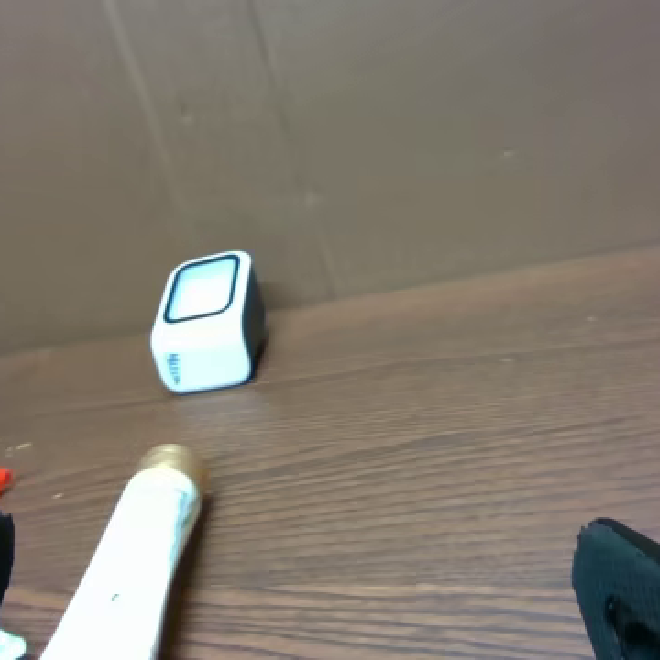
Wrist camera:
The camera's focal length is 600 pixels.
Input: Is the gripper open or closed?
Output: The gripper is open.
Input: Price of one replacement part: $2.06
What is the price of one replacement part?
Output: One replacement part costs $2.06.
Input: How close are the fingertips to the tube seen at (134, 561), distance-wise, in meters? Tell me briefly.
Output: I'd put it at 0.258 metres.
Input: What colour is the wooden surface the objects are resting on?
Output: The wooden surface is brown.
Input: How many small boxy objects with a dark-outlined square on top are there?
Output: Just one.
